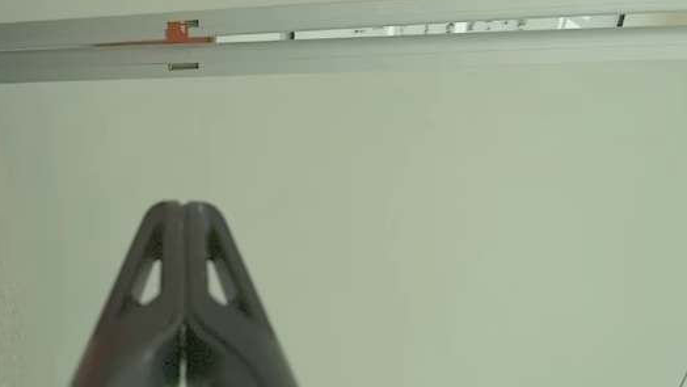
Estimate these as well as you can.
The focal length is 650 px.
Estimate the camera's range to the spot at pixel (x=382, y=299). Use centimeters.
94.9 cm
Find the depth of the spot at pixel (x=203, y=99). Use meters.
0.737 m
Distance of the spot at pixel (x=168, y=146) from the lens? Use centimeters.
75.9 cm
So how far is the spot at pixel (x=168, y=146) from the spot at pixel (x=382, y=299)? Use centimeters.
38.3 cm
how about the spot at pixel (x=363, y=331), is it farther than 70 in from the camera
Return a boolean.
false
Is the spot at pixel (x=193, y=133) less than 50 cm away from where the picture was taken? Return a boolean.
false
